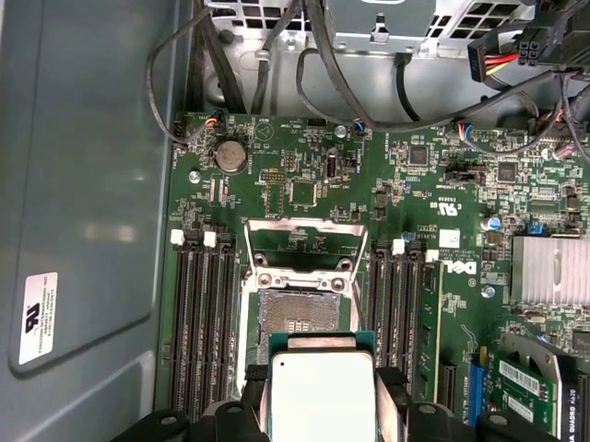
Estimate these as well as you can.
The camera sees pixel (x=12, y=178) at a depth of 4 inches.
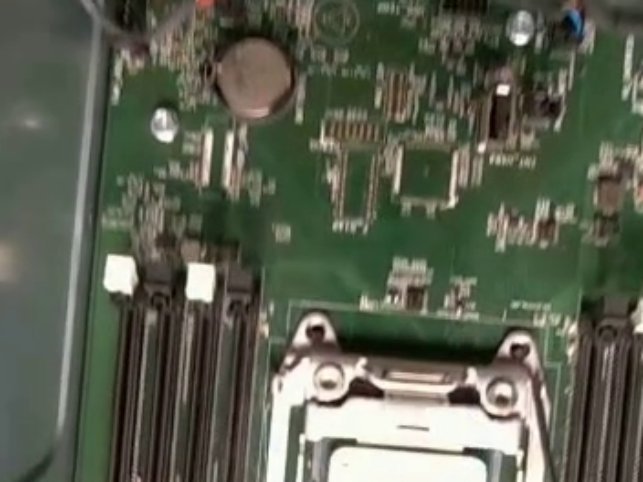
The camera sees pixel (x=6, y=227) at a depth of 6 inches.
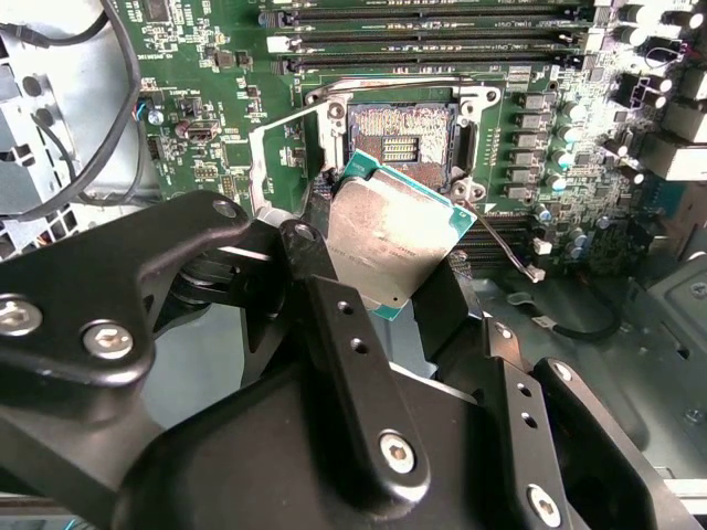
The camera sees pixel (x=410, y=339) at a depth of 10 inches.
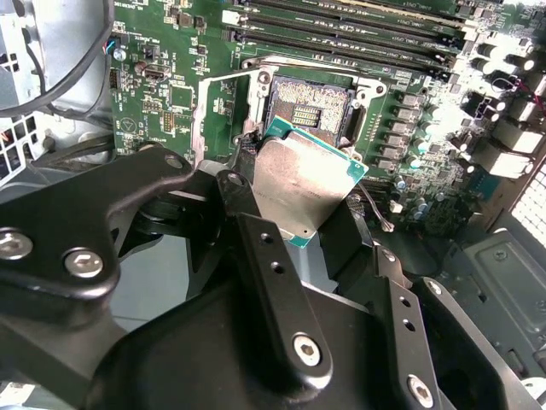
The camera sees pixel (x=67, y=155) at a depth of 11 inches.
